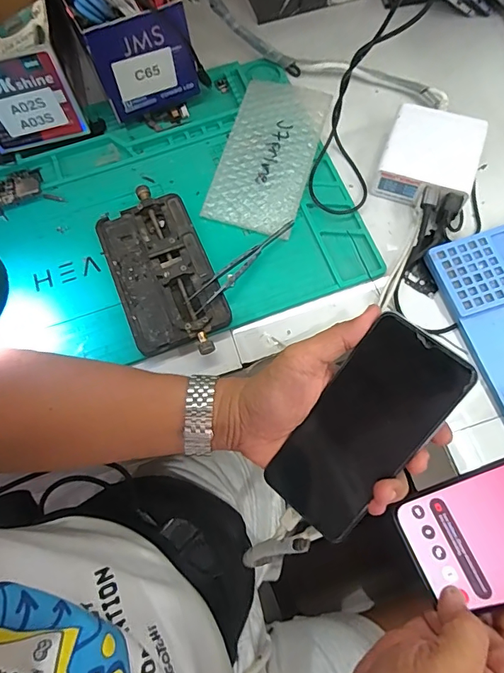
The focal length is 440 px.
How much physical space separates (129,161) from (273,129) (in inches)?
6.07

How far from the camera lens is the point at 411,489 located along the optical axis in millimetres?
312

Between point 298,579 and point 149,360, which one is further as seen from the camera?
point 298,579

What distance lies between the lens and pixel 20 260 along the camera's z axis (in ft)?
1.416

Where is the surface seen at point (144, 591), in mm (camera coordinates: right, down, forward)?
(-85, 202, 351)

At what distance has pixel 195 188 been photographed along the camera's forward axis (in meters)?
0.455

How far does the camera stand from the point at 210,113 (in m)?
0.484

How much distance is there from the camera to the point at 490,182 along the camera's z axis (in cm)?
45.8

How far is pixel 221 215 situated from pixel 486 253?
25.2 centimetres

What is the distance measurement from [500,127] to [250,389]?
41.2 cm

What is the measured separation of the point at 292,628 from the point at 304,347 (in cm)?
39.6

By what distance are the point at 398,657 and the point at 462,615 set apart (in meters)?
0.043

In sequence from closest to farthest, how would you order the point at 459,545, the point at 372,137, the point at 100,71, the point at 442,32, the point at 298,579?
the point at 459,545
the point at 100,71
the point at 372,137
the point at 442,32
the point at 298,579

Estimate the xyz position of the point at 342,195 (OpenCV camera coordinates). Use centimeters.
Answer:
(9.0, -14.1, 44.3)

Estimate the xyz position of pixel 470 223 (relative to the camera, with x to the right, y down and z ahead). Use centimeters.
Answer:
(21.5, -11.1, 43.5)

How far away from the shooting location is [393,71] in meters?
0.493

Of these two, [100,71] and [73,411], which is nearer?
[73,411]

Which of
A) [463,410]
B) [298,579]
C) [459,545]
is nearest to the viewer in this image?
[459,545]

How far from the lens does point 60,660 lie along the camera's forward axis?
9.38 inches

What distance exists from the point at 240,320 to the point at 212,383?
0.260 ft

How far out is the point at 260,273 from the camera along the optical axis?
0.423 metres

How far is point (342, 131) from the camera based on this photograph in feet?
1.562
